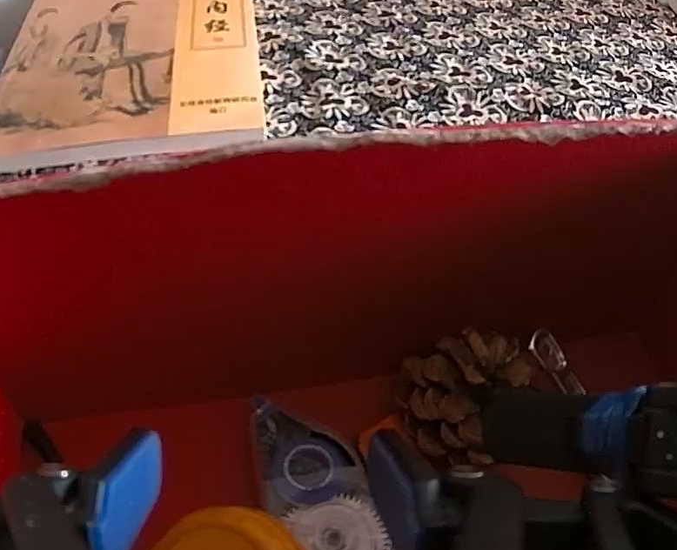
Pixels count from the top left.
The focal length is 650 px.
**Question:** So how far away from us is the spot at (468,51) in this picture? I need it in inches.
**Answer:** 16.9

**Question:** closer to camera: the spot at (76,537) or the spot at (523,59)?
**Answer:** spot at (76,537)

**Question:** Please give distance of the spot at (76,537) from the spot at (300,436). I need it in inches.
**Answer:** 6.3

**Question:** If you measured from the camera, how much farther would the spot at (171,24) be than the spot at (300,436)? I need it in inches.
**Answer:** 7.0

